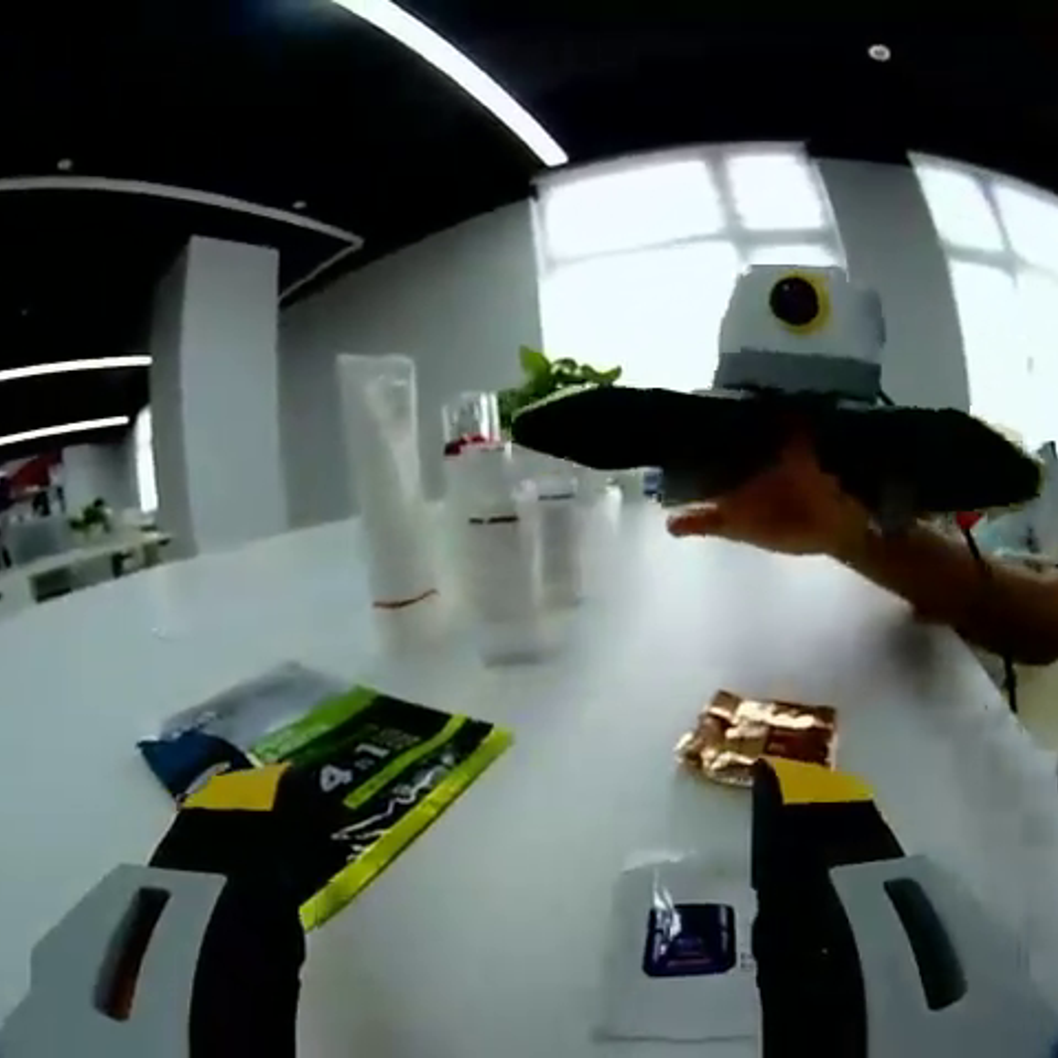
> Can you tell whether the tall white tube is broader than 6cm?
No
> checking depth order, the blue label or the tall white tube nearer the camera? Reply in plain English.
The blue label is the nearer one.
> What's the 3D distance the blue label seen at (686, 944) to the copper foil sachet seen at (759, 735)? Give it in centimeters. Reply in plain English.
~9.8cm
> I'm wondering how far the tall white tube seen at (380, 474) is from the blue sachet seen at (214, 732). Give it in centimeters. Reply in plain English.
About 17.2cm apart.
